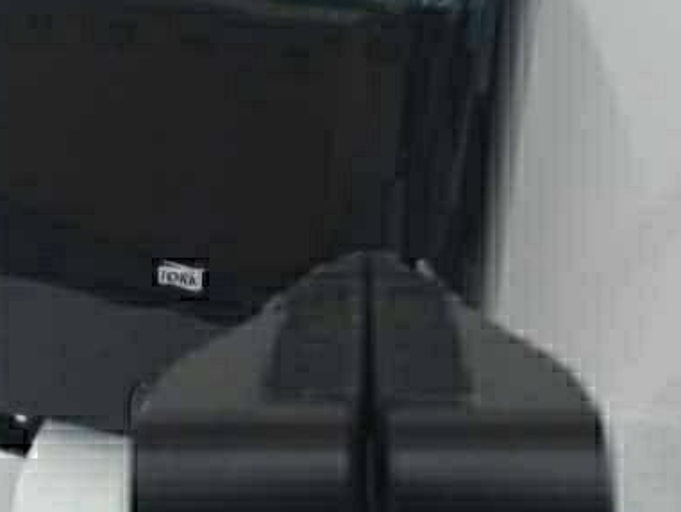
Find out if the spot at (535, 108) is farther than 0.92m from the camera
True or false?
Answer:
false
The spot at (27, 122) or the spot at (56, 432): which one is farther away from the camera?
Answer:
the spot at (56, 432)
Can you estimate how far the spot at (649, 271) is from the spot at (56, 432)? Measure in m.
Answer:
0.372m
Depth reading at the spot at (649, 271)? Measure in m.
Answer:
0.736m
